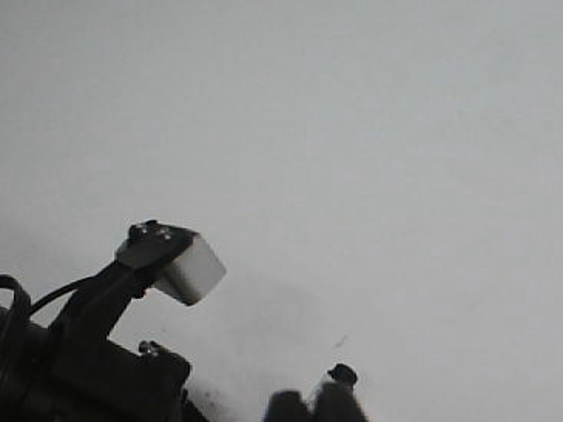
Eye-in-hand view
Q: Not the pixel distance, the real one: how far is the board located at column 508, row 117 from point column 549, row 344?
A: 14.3 centimetres
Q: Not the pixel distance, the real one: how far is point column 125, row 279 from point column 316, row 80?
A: 26.8 centimetres
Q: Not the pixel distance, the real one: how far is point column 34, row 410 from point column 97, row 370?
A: 2.6 centimetres
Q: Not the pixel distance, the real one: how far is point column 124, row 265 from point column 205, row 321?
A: 15.3 centimetres
